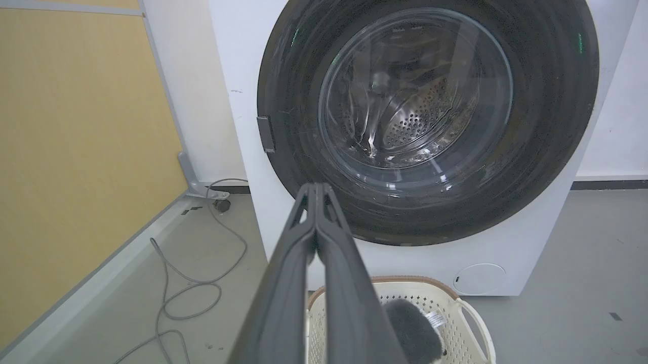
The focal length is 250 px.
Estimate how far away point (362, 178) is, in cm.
49.3
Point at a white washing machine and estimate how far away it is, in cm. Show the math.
Position in the image: (417, 101)
Edges: (241, 147), (584, 147)
Size in pixels = 584 − 241 = 343 px
True size ≈ 59.6 cm
Distance from the camera = focal length × true size ÷ size in pixels = 250 × 59.6 ÷ 343 = 43.4 cm
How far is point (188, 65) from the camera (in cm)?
93.1
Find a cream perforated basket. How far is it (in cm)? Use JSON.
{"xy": [423, 291], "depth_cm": 50.5}
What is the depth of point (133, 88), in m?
0.823
